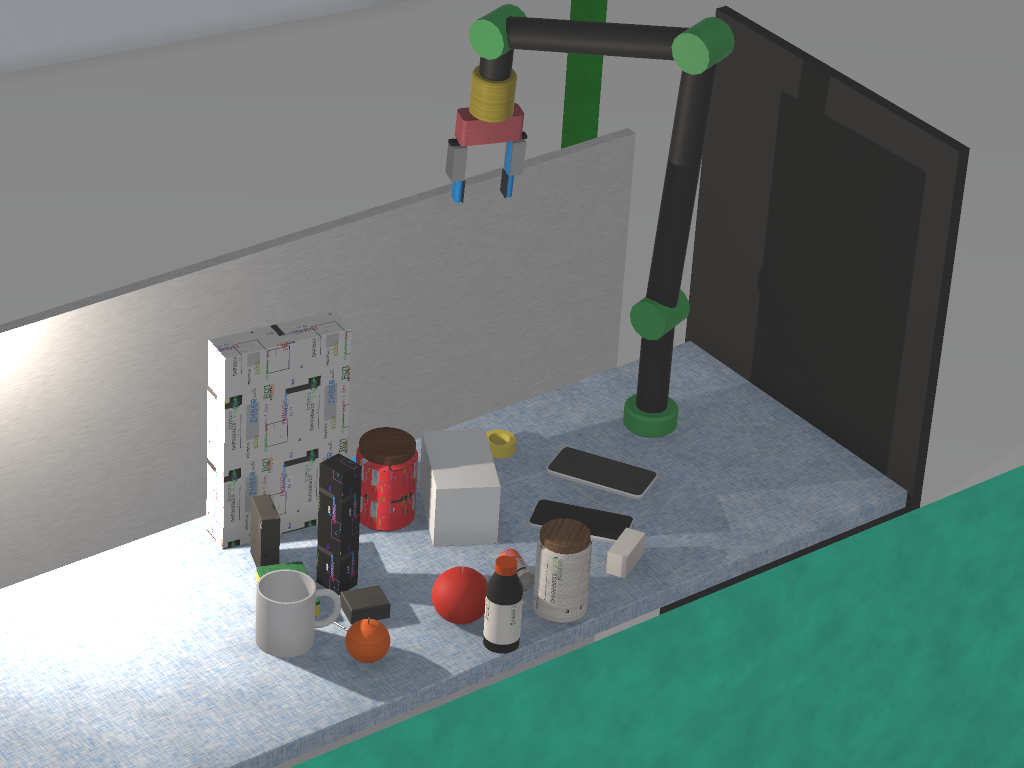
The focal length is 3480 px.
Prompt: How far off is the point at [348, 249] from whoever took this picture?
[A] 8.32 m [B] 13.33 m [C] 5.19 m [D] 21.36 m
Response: C

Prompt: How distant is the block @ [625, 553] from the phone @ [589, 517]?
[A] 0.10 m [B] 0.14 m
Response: B

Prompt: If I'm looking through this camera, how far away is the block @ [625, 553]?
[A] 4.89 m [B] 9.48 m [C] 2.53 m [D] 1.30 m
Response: A

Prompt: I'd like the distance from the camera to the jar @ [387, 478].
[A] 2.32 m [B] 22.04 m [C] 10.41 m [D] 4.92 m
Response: D

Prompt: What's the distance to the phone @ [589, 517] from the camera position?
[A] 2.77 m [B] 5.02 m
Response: B

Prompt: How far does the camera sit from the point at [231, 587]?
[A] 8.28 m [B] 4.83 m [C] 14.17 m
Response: B

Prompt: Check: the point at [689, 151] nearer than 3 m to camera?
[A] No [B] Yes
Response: A

